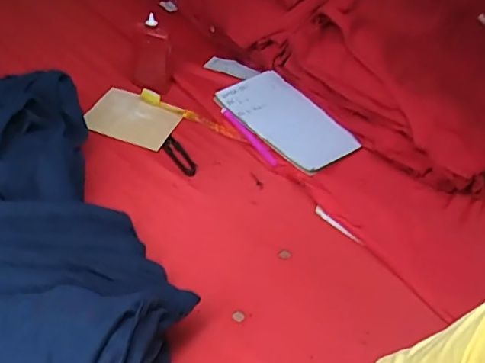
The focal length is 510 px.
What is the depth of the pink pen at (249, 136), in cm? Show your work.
Opposite edges: (224, 108), (277, 165)
True size across the line of sight: about 11.1 cm
Size in pixels = sqrt((277 - 224)^2 + (165 - 108)^2) = 78 px
Depth = focal length * true size / size in pixels = 510 * 11.1 / 78 = 72.6 cm
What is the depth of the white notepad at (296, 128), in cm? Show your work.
Opposite edges: (215, 94), (360, 146)
True size across the line of sight: about 22.9 cm
Size in pixels = sqrt((360 - 215)^2 + (146 - 94)^2) = 154 px
Depth = focal length * true size / size in pixels = 510 * 22.9 / 154 = 75.8 cm
